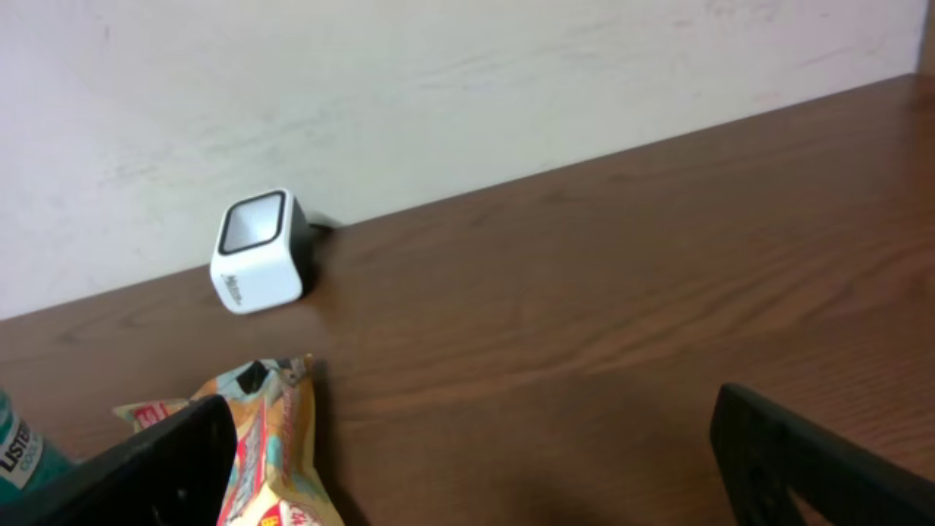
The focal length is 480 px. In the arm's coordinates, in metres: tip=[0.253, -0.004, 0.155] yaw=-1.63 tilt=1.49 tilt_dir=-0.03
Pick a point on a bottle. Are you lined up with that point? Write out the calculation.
Bottle: pixel (34, 462)
Where the gripper would land if lowered vertically: below the picture
Error right in the picture ≈ -0.288 m
Error up in the picture ≈ 0.115 m
Picture right, in the arm's axes = (cos(yaw), sin(yaw)) = (cos(-1.63), sin(-1.63)) = (-0.059, -0.998)
Picture up, in the arm's axes = (-sin(yaw), cos(yaw)) = (0.998, -0.059)
Move = error right × picture right + error up × picture up = -0.288 × (-0.059, -0.998) + 0.115 × (0.998, -0.059) = (0.132, 0.281) m
Goal = tip + move = (0.253, -0.004) + (0.132, 0.281) = (0.385, 0.277) m
Length of the move = √(0.132² + 0.281²) = 0.310 m
Lined up (within 0.02 m)? 0.310 ≥ 0.02, so no
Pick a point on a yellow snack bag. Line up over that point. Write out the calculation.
Yellow snack bag: pixel (273, 496)
Where the gripper would land if lowered vertically: below the picture
Error right in the picture ≈ -0.131 m
Error up in the picture ≈ 0.081 m
Picture right, in the arm's axes = (cos(yaw), sin(yaw)) = (cos(-1.63), sin(-1.63)) = (-0.059, -0.998)
Picture up, in the arm's axes = (-sin(yaw), cos(yaw)) = (0.998, -0.059)
Move = error right × picture right + error up × picture up = -0.131 × (-0.059, -0.998) + 0.081 × (0.998, -0.059) = (0.089, 0.126) m
Goal = tip + move = (0.253, -0.004) + (0.089, 0.126) = (0.342, 0.122) m
Length of the move = √(0.089² + 0.126²) = 0.154 m
Lined up before the move (within 0.02 m)? 0.154 ≥ 0.02, so no
